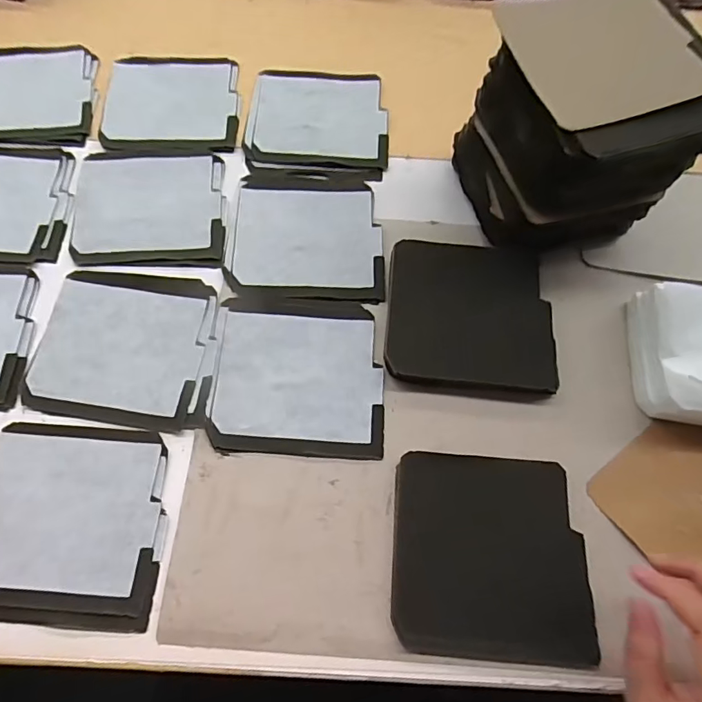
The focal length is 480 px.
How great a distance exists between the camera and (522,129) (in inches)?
14.50

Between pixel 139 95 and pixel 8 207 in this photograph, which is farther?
pixel 139 95

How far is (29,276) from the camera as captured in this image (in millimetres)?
423

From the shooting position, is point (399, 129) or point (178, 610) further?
point (399, 129)

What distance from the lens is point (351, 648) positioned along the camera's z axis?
31.3 cm

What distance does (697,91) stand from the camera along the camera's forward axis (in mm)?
343

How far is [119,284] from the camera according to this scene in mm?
426

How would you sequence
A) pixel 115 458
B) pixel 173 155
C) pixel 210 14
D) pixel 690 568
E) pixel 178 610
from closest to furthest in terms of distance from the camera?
pixel 690 568
pixel 178 610
pixel 115 458
pixel 173 155
pixel 210 14

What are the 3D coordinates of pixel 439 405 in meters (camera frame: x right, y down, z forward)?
(0.071, 0.045, 0.393)

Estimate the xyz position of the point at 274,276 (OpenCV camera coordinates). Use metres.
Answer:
(-0.068, -0.065, 0.432)

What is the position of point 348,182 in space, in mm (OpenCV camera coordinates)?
(-3, -163, 481)

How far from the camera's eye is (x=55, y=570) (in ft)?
1.060

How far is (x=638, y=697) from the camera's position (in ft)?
0.905

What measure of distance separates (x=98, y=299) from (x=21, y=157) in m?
0.183

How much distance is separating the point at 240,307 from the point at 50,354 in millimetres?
160

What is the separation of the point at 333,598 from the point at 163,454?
165mm

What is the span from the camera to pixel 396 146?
50.4cm

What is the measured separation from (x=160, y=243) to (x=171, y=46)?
0.882ft

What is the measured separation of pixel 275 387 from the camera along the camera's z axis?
0.389m

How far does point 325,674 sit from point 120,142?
1.665ft

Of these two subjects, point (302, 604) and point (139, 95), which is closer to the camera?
point (302, 604)

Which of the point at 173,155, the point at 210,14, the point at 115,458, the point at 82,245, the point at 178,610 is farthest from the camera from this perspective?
the point at 210,14

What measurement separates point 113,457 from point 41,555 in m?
0.080
